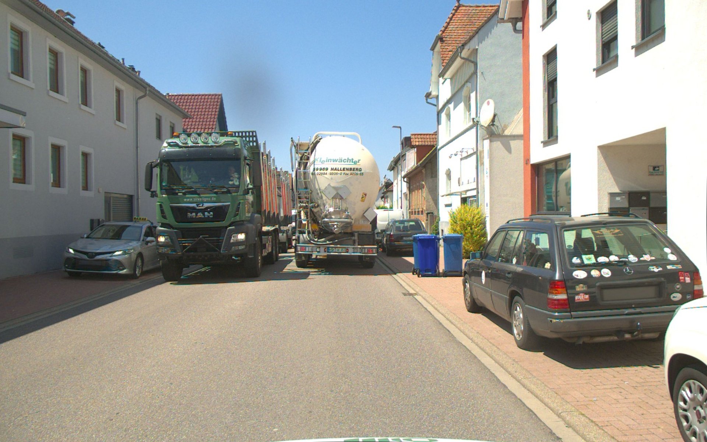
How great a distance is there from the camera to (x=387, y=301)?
1103cm

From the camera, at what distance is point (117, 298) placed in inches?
486

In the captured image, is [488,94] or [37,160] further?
[488,94]

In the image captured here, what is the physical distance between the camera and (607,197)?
1210 centimetres

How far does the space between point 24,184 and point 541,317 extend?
48.6 ft

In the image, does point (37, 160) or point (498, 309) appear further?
point (37, 160)

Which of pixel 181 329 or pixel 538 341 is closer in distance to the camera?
pixel 538 341

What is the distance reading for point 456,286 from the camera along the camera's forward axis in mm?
13212

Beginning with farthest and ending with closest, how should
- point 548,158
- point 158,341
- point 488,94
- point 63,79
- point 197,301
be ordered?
point 488,94 > point 63,79 > point 548,158 > point 197,301 > point 158,341

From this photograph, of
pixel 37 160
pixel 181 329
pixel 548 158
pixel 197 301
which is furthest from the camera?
pixel 37 160

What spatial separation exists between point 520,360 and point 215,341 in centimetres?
365

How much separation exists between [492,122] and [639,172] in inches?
398

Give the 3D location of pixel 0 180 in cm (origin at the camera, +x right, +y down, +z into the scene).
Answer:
(-880, -87, 1459)

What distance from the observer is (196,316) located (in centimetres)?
949

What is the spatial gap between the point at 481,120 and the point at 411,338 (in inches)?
612

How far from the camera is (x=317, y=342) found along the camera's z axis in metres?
7.34

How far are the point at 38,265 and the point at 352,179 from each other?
8920mm

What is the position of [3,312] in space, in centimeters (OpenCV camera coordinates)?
(-614, 156, 1026)

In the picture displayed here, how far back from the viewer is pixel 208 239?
1500cm

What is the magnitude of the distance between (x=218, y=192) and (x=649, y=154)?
32.5ft

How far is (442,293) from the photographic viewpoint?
11919 mm

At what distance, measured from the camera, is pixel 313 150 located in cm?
1641

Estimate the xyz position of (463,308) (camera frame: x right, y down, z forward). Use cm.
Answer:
(173, 144, 990)
